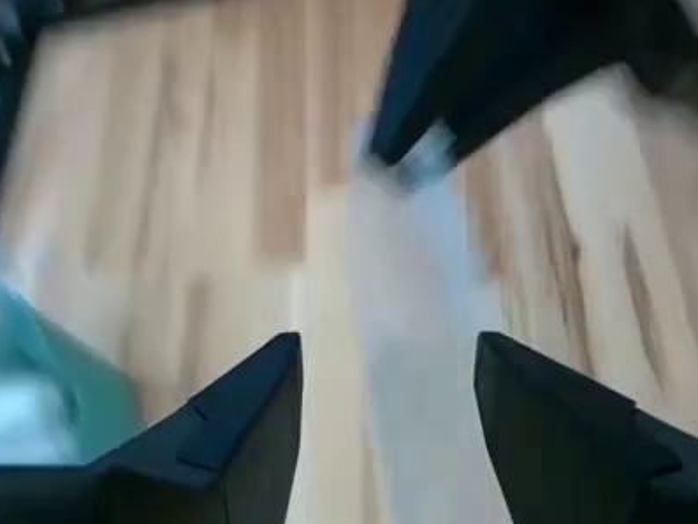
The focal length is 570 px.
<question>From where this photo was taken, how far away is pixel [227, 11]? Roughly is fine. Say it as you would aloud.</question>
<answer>fifty-one centimetres</answer>
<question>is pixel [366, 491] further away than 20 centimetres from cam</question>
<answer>yes</answer>
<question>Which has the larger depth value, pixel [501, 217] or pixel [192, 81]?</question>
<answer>pixel [192, 81]</answer>
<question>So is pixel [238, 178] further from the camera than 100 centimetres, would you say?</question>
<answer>no</answer>
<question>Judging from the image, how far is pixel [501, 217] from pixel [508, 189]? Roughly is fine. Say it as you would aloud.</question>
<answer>two centimetres</answer>
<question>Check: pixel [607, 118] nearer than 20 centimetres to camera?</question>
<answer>no</answer>
